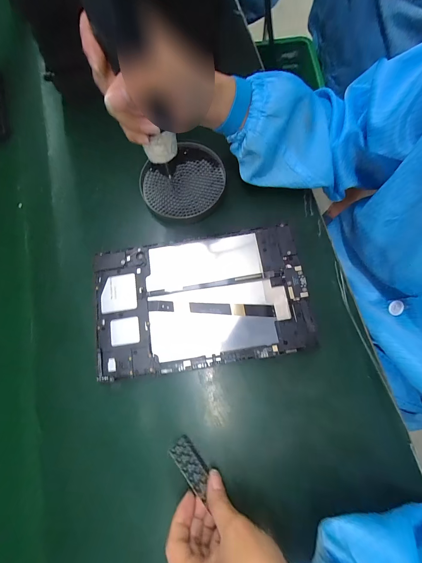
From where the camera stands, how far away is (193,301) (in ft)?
0.963

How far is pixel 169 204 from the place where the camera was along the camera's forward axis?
34.8cm

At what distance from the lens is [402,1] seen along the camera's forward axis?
0.368 metres

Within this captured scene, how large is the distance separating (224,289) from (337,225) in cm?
24.5

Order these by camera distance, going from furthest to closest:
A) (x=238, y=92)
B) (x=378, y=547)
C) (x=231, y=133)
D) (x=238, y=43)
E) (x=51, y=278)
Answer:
(x=238, y=43), (x=51, y=278), (x=231, y=133), (x=238, y=92), (x=378, y=547)

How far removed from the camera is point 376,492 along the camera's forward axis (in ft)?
0.840

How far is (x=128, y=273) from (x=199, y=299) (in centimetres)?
9.1

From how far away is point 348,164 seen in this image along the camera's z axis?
0.312m

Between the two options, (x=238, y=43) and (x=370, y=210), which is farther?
(x=238, y=43)

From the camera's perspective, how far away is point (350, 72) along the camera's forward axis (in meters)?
0.480

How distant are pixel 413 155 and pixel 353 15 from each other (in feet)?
1.276

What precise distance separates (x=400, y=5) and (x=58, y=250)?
2.010ft

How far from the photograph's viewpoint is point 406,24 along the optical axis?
0.384 meters

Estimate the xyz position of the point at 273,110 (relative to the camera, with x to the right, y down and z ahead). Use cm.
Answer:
(6.3, -17.4, 26.1)

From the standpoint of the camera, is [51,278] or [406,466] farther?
[51,278]

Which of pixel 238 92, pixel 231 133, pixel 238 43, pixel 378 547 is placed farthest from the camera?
pixel 238 43

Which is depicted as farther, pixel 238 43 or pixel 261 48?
pixel 261 48

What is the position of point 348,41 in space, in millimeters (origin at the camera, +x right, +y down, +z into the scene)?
(245, -426, 457)

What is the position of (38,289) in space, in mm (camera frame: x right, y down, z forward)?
(-246, 12, 367)

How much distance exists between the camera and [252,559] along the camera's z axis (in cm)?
19.4

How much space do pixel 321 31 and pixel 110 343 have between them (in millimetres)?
697

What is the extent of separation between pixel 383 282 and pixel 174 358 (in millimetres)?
280

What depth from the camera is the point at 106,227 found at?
380mm
